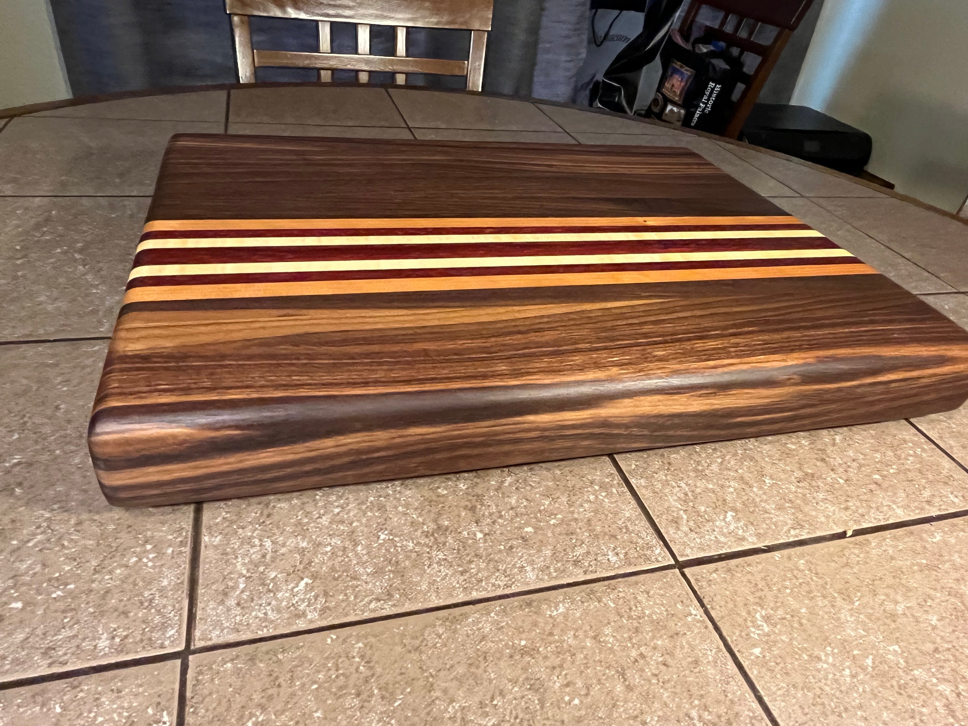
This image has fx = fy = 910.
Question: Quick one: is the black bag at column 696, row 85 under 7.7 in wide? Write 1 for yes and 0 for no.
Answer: 0

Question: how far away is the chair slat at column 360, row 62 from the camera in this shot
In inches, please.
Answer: Estimated at 60 in.

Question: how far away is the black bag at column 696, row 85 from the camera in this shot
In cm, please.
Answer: The camera is 278 cm from the black bag at column 696, row 85.

